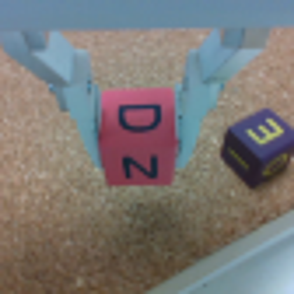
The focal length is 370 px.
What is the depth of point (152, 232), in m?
0.239
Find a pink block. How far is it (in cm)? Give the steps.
Location: (138, 141)
Opposite edges: (99, 136), (173, 136)
Span in the image = 173 - 99 = 74 px
Real span ≈ 3.3 cm
Depth = focal length * real span / span in the image = 370 * 3.3 / 74 = 16.5 cm
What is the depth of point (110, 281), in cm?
22.1
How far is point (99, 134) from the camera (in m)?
0.167
